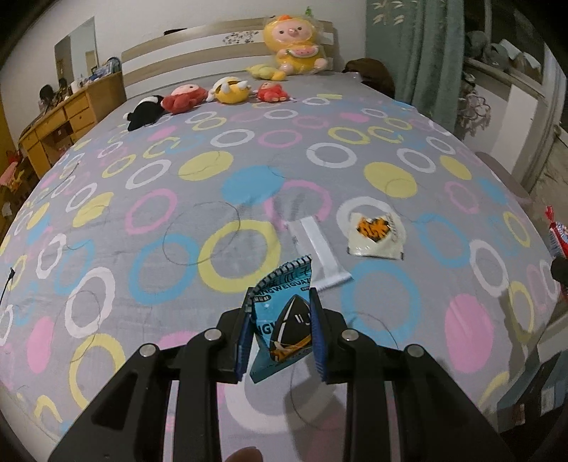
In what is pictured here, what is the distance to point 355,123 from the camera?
1.801ft

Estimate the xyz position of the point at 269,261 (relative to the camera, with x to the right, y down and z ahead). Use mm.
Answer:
(-14, 25, 250)

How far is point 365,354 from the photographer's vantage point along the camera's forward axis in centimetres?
6.5

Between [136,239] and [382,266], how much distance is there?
0.34 metres

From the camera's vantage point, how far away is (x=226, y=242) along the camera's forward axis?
268mm

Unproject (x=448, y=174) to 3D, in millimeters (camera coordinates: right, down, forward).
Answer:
(394, -153, 388)

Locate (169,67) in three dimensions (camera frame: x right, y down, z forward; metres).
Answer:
(-0.898, -1.369, 1.163)

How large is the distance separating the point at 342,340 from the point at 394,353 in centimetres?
2.3

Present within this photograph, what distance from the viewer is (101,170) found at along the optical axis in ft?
1.43

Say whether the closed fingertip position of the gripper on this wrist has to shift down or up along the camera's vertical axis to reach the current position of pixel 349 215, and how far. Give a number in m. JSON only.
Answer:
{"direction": "up", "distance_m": 0.068}

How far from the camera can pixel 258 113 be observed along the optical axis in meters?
0.60

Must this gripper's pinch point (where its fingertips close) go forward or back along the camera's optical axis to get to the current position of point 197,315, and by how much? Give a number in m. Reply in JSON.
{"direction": "forward", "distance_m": 0.074}

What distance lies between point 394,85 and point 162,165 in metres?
1.54

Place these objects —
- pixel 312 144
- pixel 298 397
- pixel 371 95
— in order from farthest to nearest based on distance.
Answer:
pixel 371 95
pixel 312 144
pixel 298 397

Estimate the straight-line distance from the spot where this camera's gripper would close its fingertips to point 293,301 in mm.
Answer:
29

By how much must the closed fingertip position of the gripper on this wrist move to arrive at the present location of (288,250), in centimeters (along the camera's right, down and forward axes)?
(0.8, -2.2, 13.0)

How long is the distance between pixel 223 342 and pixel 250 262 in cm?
17.5

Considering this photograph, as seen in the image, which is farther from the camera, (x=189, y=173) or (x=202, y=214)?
(x=189, y=173)

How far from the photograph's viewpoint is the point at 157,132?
0.57 metres

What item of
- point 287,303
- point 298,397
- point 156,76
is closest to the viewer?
point 287,303

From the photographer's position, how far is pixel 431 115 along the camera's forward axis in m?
0.84

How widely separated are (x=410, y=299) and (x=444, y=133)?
2.368ft

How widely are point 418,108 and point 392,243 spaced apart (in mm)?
1146

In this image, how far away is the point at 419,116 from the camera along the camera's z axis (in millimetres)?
653

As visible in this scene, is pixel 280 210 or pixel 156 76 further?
pixel 156 76

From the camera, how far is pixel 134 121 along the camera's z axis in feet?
2.08
